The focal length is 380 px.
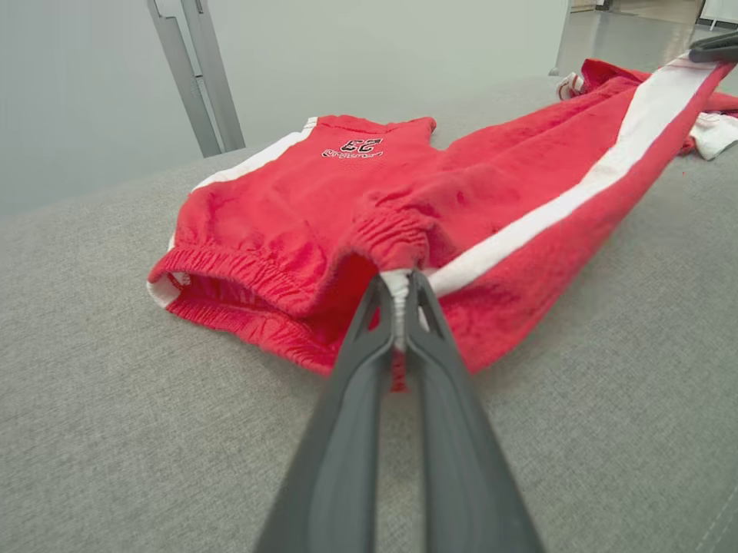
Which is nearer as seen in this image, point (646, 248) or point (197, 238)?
point (197, 238)

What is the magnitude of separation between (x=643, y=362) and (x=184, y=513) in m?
0.23

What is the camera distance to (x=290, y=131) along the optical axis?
2.448 feet

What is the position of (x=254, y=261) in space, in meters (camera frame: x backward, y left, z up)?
(-0.198, 0.059, 0.008)

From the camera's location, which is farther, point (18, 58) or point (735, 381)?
point (18, 58)

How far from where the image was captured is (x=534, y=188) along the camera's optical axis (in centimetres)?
20.6

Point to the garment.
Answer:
(357,200)

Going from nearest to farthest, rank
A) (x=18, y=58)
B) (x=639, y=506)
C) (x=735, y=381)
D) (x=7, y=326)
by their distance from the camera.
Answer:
(x=639, y=506) → (x=735, y=381) → (x=7, y=326) → (x=18, y=58)

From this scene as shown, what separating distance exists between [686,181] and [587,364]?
24.5cm

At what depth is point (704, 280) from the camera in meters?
0.23

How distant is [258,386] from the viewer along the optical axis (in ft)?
0.61

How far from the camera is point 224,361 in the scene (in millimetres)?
198

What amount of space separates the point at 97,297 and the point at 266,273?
0.413 ft

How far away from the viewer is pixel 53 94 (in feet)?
1.77

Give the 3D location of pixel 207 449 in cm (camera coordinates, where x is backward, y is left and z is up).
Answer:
(-16.8, 7.0, -7.5)

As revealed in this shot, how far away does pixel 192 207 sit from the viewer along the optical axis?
0.24 meters

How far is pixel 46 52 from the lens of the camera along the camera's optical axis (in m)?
0.51

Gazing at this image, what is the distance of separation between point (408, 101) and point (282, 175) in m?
0.64
